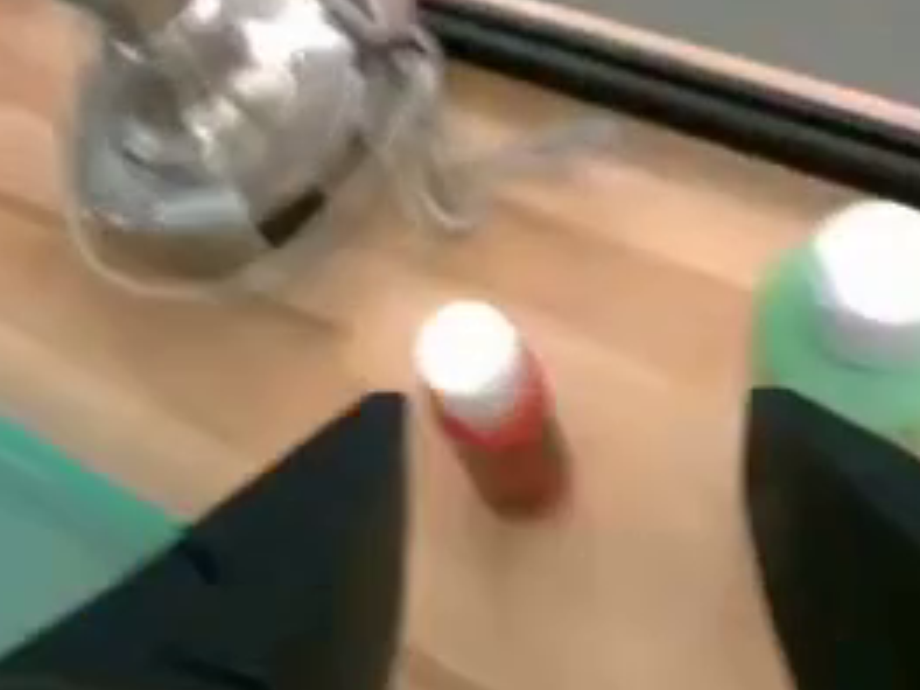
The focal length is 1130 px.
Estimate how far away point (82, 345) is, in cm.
44.6
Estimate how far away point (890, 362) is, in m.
0.231
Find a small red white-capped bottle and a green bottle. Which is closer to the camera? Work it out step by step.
Small red white-capped bottle: at (480, 373), depth ≈ 29.8 cm
Green bottle: at (869, 302), depth ≈ 22.3 cm
Depths: 22.3 < 29.8
Closer: green bottle
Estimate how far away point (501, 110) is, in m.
0.465
